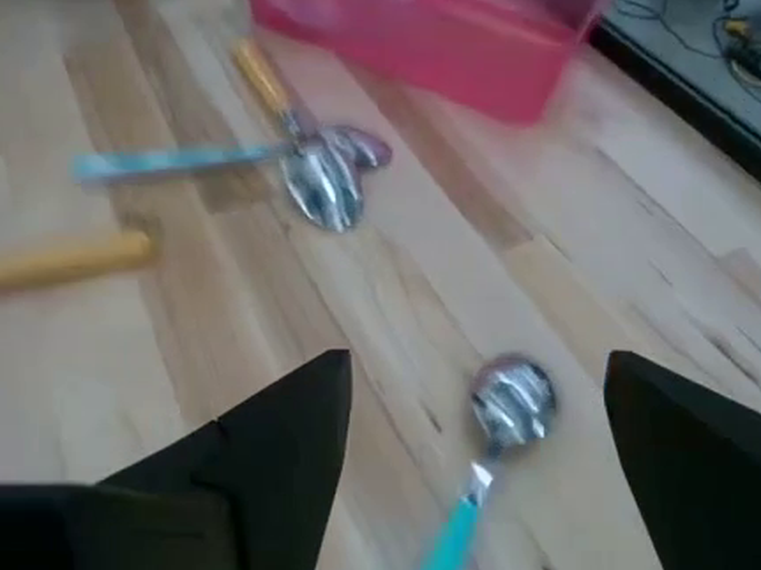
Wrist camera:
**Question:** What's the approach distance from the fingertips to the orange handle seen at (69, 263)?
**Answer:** about 15.1 cm

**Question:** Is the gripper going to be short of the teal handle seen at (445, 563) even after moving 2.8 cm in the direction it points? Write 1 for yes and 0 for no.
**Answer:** 1

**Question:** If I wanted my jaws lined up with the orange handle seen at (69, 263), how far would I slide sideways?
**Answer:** left 17.7 cm

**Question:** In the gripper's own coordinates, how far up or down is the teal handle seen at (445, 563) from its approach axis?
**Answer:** down 11.9 cm

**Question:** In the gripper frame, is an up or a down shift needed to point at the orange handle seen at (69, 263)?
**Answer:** down

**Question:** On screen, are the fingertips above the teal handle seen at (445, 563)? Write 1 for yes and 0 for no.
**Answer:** 1

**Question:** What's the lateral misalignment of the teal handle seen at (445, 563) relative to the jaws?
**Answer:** left 0.5 cm

